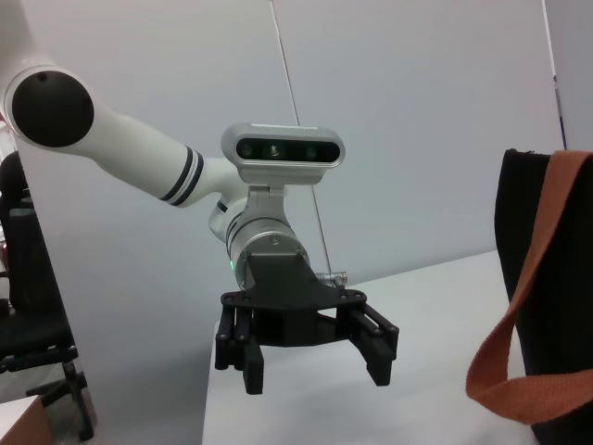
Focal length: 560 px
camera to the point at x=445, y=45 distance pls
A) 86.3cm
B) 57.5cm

A)

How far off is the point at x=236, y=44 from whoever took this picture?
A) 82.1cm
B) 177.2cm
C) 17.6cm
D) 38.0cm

A)

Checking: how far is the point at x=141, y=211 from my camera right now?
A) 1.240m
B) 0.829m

B)

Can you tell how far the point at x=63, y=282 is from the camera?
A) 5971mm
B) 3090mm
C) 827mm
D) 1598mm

C)

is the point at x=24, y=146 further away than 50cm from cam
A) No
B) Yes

B)

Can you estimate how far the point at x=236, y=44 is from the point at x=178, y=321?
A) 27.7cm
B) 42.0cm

B)

